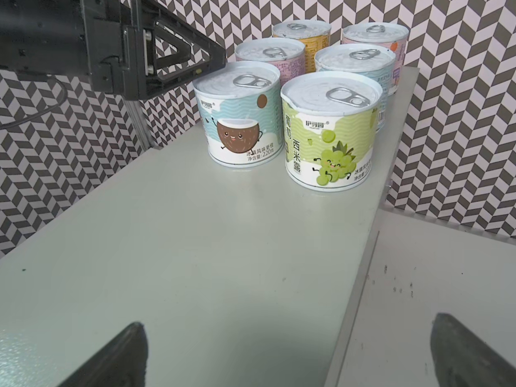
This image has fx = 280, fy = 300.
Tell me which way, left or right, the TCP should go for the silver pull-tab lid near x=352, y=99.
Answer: right
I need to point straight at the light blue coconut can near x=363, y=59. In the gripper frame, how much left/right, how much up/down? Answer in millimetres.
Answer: right by 86, then up by 63
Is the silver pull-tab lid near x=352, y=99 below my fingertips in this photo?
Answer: no
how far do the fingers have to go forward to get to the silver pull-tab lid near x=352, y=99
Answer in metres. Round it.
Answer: 0.13
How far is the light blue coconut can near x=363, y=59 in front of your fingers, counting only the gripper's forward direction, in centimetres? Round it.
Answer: 20
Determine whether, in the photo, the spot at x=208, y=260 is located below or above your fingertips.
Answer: above
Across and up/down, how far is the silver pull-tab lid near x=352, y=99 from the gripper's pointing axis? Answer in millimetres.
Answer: right by 59, then up by 45
